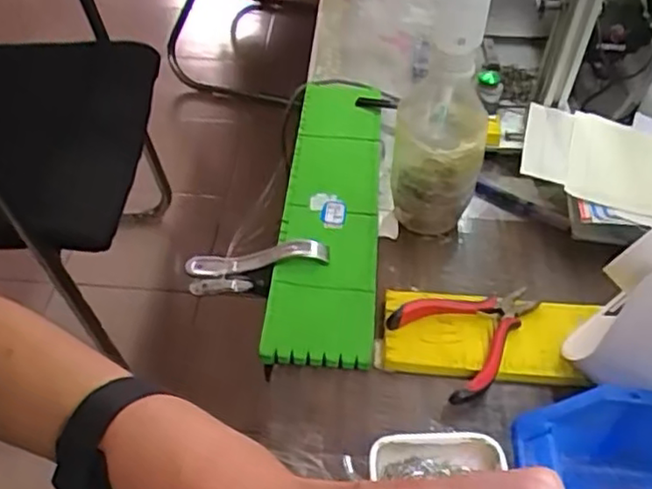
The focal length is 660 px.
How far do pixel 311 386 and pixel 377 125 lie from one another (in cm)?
32.8

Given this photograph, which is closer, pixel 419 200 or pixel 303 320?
pixel 303 320

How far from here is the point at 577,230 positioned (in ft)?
1.93

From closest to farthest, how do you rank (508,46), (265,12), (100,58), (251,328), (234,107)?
1. (508,46)
2. (100,58)
3. (251,328)
4. (234,107)
5. (265,12)

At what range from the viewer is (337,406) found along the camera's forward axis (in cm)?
46.2

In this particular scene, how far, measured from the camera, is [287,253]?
0.54 m

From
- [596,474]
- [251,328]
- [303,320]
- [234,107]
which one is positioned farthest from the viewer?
[234,107]

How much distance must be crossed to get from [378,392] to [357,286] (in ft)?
0.31

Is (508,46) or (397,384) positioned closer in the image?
(397,384)

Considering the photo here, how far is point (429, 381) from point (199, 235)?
130.7 cm

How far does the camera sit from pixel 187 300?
1484 mm

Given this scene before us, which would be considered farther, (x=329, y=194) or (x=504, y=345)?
(x=329, y=194)

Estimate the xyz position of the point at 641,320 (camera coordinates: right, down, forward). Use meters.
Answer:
(0.180, 0.043, 0.380)

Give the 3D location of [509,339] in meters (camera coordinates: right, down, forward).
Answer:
(0.136, 0.070, 0.491)

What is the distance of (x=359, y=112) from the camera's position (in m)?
0.71

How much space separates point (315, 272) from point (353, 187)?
0.11m

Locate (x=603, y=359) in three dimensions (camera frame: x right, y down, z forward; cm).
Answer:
(17.2, 7.1, 41.1)

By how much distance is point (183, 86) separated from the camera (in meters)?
2.20

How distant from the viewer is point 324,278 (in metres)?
0.54

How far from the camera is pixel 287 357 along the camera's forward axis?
48.0cm

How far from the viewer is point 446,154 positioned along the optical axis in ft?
1.70

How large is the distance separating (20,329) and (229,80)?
2306mm

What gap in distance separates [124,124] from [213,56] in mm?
1464
